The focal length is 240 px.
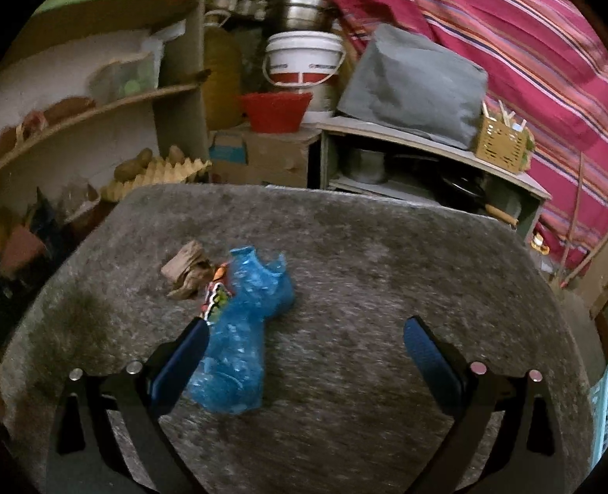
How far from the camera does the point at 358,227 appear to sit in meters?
0.293

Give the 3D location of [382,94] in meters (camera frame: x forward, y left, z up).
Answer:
(0.636, -0.255, 0.498)

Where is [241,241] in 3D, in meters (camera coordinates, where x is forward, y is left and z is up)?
(0.271, 0.072, 0.006)

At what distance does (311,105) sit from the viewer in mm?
766

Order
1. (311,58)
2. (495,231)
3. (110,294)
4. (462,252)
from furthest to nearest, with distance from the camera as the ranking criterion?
(311,58)
(495,231)
(462,252)
(110,294)

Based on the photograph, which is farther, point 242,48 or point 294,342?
point 242,48

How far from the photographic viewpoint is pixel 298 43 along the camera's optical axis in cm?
60.1

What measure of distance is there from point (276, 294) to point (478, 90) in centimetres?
76.4

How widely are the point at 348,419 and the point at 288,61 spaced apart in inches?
37.08

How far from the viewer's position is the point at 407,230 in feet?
0.961

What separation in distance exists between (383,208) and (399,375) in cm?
23.6

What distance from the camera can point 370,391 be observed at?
143mm

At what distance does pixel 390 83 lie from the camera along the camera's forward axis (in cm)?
57.5

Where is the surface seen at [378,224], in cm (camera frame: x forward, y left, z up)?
(29.9, -9.5, 2.9)

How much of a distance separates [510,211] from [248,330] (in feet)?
2.746

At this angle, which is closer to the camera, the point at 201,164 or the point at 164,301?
the point at 164,301

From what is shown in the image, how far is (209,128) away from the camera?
0.653m

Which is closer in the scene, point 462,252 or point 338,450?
point 338,450

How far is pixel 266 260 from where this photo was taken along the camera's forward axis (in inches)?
9.80

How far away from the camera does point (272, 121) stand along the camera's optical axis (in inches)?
24.78

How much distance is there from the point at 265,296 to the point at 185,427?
114mm

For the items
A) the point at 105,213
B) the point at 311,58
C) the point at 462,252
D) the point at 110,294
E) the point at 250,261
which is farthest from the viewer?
the point at 311,58

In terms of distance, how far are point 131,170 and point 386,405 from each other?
2.651 feet
